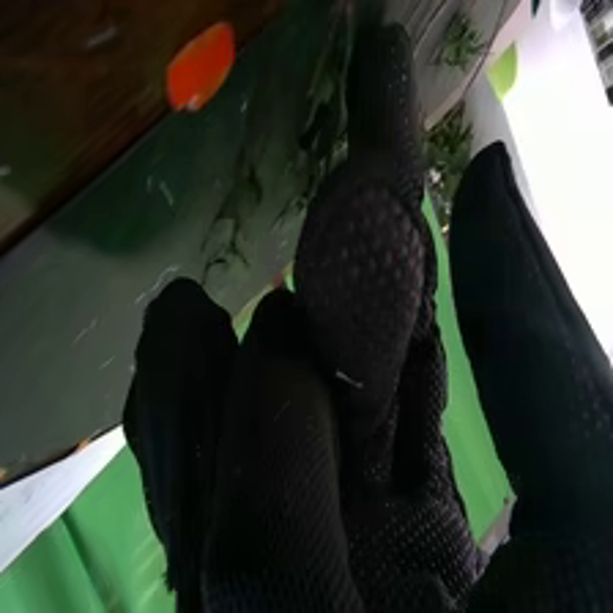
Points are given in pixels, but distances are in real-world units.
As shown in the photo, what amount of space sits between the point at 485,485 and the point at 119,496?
5.284 ft

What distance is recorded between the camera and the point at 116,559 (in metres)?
1.20

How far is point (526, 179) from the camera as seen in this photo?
2541 millimetres

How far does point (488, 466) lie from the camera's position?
145.5cm

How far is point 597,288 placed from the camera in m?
2.52

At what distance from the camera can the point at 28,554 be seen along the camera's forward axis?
1.14m

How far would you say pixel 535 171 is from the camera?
246.9 cm

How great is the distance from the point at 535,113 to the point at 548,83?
0.13 meters

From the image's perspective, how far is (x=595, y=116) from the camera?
225.2 centimetres

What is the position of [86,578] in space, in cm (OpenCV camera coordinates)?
(-85.8, 59.4, 117.7)

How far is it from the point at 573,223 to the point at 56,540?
3.44 metres

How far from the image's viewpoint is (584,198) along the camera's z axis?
7.789 ft

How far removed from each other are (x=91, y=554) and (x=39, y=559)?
16.8 cm

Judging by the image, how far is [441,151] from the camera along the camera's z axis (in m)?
2.87

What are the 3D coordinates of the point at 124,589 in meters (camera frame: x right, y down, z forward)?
(-0.725, 0.630, 1.200)

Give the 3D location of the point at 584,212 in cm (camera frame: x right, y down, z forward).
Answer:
(215.1, -40.5, 239.8)

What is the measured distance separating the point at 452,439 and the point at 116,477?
144.7cm
